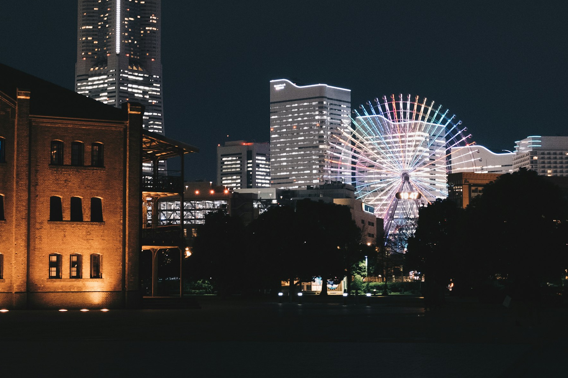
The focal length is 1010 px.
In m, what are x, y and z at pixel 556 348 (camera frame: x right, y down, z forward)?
(7.45, 4.36, 27.89)

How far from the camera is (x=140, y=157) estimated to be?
199 feet

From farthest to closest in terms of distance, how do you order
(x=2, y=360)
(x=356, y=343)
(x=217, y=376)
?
(x=356, y=343), (x=2, y=360), (x=217, y=376)

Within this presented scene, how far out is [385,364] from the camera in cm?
2201

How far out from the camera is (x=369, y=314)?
2005 inches

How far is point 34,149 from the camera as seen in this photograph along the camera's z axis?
187ft

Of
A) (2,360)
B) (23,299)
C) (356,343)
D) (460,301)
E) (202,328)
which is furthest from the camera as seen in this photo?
(460,301)

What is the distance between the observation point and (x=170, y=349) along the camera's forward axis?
26.6 metres

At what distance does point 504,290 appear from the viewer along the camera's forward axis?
7027 cm

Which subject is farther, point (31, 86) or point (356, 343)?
point (31, 86)

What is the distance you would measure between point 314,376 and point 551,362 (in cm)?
680

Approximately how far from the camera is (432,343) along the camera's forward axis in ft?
94.5

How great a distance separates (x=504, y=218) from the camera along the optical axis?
63.9 m

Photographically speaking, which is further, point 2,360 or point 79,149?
point 79,149

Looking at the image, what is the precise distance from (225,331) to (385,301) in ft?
147

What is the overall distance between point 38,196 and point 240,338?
28958mm

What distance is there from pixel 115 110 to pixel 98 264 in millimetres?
9132

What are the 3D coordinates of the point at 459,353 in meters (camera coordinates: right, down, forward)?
(4.29, 4.03, 24.96)

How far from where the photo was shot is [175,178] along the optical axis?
2606 inches

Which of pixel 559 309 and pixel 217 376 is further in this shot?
pixel 559 309

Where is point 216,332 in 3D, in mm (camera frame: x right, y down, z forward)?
(-2271, 4818, 34568)

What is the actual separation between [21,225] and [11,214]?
0.79 metres

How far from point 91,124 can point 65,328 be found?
23.4m
